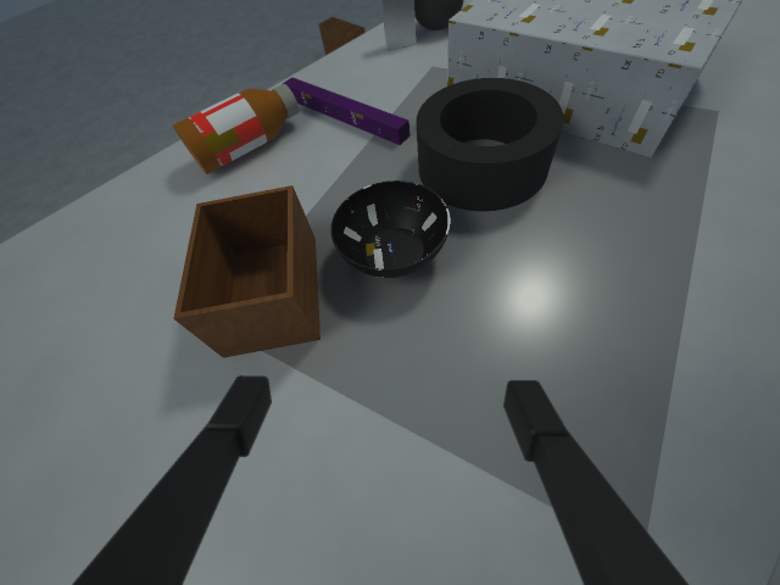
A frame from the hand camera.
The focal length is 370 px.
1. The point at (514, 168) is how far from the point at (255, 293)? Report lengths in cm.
21.5
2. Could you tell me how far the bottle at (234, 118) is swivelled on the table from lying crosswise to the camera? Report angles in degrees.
39
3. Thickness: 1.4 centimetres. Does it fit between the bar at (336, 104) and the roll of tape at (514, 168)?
Yes.
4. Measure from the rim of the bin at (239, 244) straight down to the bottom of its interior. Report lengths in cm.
5.4
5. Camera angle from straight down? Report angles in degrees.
33
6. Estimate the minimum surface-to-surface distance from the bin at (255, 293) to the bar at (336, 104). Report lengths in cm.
13.5
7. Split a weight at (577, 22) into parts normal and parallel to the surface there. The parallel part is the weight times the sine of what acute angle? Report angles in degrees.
0
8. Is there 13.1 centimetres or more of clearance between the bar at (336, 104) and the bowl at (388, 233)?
No.
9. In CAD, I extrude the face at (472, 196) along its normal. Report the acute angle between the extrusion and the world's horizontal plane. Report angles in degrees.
0
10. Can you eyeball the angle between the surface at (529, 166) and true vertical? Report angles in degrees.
0
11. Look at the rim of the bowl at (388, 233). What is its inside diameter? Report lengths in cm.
8.3
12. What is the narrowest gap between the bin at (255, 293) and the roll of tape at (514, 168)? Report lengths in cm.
10.7
